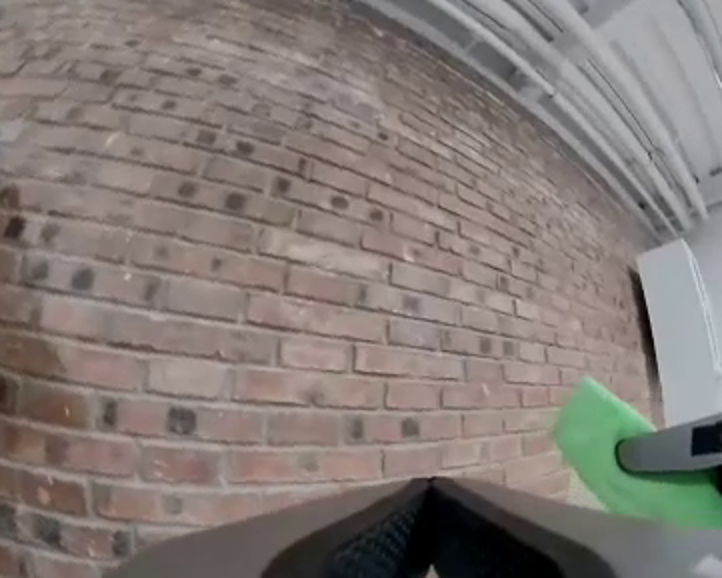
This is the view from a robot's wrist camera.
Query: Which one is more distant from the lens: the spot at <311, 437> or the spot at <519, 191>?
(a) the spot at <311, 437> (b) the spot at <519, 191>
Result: (b) the spot at <519, 191>
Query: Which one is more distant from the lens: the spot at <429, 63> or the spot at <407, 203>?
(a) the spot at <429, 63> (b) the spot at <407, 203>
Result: (a) the spot at <429, 63>
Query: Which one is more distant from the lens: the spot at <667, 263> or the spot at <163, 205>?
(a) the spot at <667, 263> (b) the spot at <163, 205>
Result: (a) the spot at <667, 263>
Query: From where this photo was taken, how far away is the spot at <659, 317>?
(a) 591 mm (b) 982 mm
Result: (b) 982 mm
